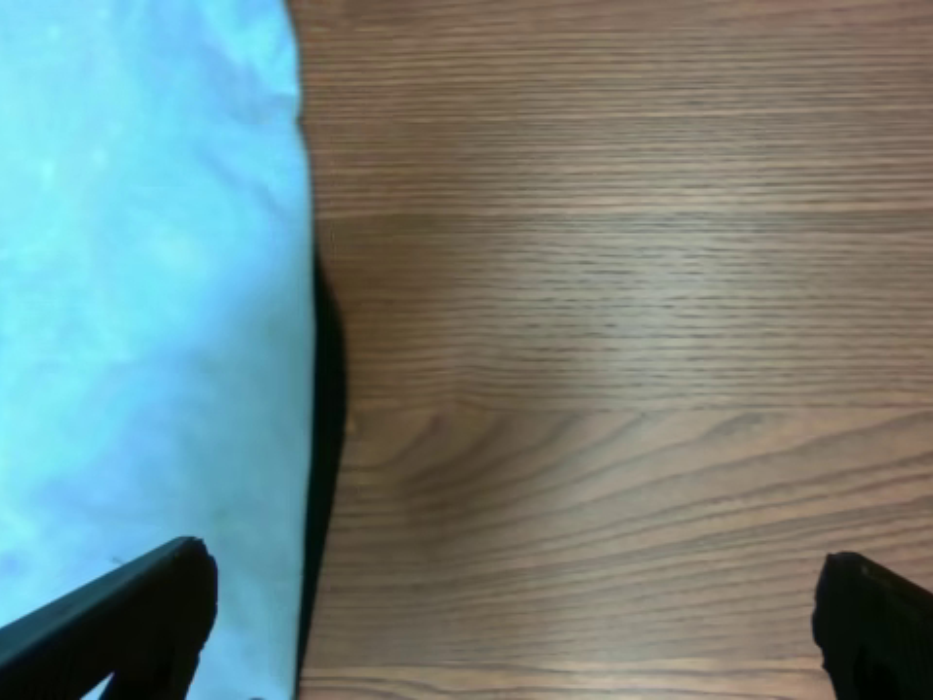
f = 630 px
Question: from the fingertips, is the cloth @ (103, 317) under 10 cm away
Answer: Nope

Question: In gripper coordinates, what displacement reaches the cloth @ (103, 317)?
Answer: Left 17.7 cm / down 3.3 cm / forward 17.5 cm

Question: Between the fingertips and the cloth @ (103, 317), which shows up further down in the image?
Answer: The fingertips

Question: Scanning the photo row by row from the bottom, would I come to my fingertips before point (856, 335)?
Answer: Yep

